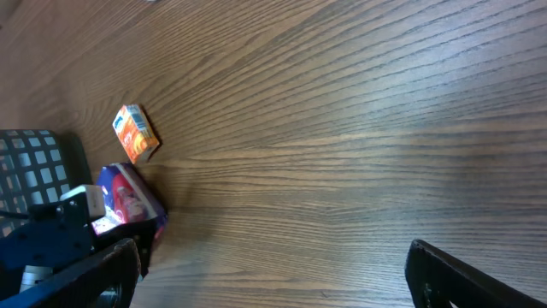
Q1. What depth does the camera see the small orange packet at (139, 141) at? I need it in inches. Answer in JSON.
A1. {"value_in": 15.5}

